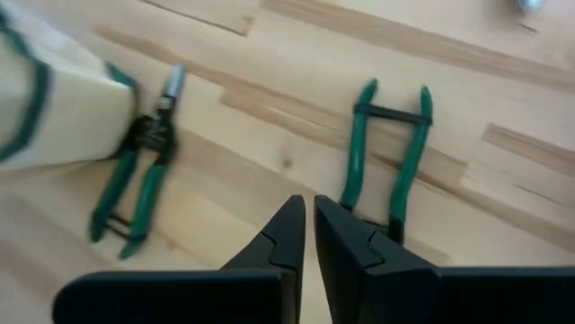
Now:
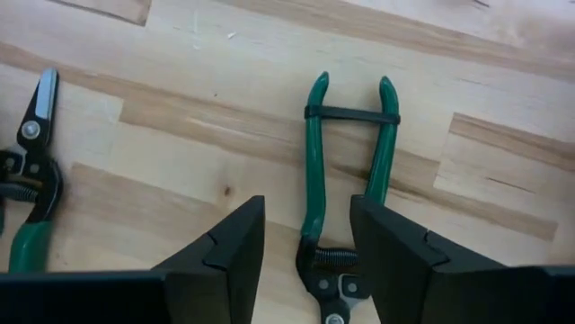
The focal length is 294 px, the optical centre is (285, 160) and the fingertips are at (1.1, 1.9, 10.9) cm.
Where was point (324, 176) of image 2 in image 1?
[363, 163]
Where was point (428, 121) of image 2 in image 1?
[462, 127]
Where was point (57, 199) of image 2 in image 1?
[171, 152]
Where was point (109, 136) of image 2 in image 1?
[211, 112]
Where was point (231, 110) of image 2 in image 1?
[300, 103]
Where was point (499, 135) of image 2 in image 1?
[533, 148]
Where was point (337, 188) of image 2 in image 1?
[373, 173]
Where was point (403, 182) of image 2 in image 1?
[432, 176]
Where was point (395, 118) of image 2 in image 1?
[428, 120]
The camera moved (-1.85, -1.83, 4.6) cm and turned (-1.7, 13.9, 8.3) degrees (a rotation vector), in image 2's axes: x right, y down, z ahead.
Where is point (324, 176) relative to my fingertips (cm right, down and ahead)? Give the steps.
Same point in image 1: (363, 163)
Lens distortion: small
Corrected for the turn = (363, 163) rotated by (1.7, -13.9, -8.3) degrees = (289, 148)
Disparity in x = 289 - 324 = -35 px
Pixels from centre = 289 - 285 = 4 px
Depth = (focal length · move right - pixels from centre · move ahead) / disparity = (294 · (-1.85) - 4 · 4.6) / (-35) = (-543.9 - 18.4) / (-35) = -562.3 / (-35) = 16.1 cm
Right of the camera = (x - centre x) · depth / focal length = (324 - 285) · 16.1 / 294 = 2.1 cm
Down from the camera = (y - centre y) · depth / focal length = (176 - 160) · 16.1 / 294 = 0.9 cm
Offset = (right, down, depth) - fingertips = (2.1, 0.9, 16.1) - (1.1, 1.9, 10.9) = (1.0, -1.0, 5.2) cm
Between the fingers? no
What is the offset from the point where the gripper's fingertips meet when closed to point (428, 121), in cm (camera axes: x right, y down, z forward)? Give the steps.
Same point in image 1: (462, 127)
Lens distortion: small
Corrected for the turn = (462, 127) rotated by (1.7, -13.9, -8.3) degrees = (370, 104)
Disparity in x = 370 - 428 = -58 px
Pixels from centre = 370 - 285 = 85 px
Depth = (focal length · move right - pixels from centre · move ahead) / disparity = (294 · (-1.85) - 85 · 4.6) / (-58) = (-543.9 - 391) / (-58) = -934.9 / (-58) = 16.1 cm
Right of the camera = (x - centre x) · depth / focal length = (428 - 285) · 16.1 / 294 = 7.8 cm
Down from the camera = (y - centre y) · depth / focal length = (121 - 160) · 16.1 / 294 = -2.1 cm
Offset = (right, down, depth) - fingertips = (7.8, -2.1, 16.1) - (1.1, 1.9, 10.9) = (6.7, -4.0, 5.2) cm
Between the fingers? no
